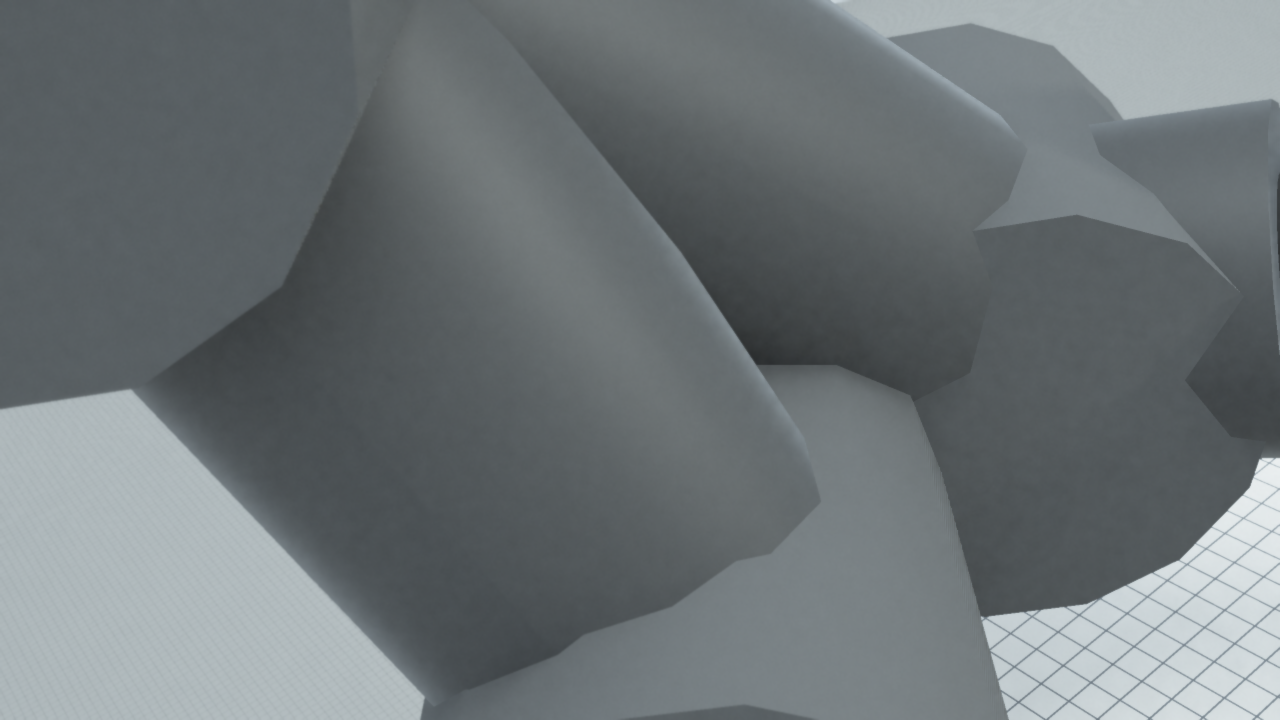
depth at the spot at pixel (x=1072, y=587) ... 31.7 cm
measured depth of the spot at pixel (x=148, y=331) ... 15.7 cm
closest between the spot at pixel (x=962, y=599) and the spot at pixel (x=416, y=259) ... the spot at pixel (x=416, y=259)
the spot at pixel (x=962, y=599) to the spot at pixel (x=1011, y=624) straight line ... 19.4 cm
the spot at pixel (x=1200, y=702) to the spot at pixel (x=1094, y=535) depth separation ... 7.1 cm
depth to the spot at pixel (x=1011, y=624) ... 41.6 cm
